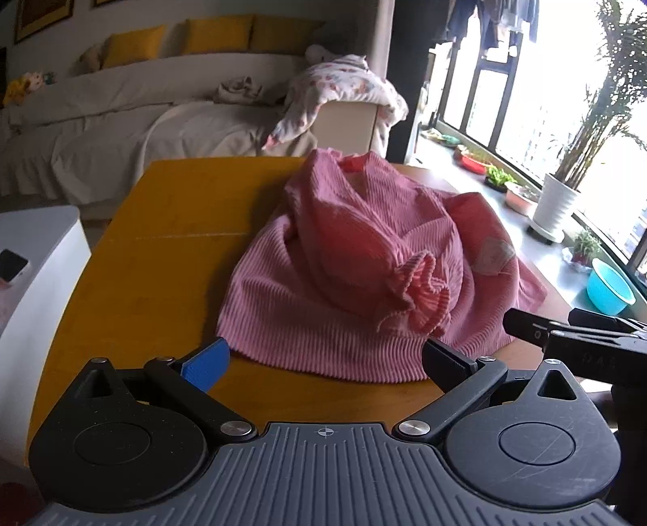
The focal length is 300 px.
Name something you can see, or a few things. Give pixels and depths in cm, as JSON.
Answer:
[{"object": "soft pink ribbed sweater", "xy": [364, 275], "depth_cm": 24.1}, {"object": "smooth orange wooden table", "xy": [162, 263], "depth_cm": 28.5}]

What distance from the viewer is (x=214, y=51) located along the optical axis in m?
1.30

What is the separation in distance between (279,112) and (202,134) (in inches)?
12.94

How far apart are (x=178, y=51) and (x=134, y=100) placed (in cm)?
39.2

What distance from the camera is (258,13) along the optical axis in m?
1.26

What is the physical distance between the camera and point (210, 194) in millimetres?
407

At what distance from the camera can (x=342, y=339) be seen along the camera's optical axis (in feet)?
0.77

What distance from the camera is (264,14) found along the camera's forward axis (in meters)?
1.26

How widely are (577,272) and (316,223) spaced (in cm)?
207.7

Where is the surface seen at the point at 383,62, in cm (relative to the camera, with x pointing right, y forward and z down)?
(27.1, 113.7, -94.7)

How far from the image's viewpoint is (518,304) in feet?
0.96

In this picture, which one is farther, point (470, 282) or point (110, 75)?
point (110, 75)

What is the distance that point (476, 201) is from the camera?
0.38 m

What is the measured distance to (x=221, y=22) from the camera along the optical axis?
4.003ft

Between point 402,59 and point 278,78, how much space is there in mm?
649

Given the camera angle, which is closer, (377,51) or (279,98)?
(377,51)

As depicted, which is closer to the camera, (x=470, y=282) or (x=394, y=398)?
(x=394, y=398)

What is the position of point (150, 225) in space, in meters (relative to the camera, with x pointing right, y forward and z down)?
(-0.220, 0.334, -0.055)
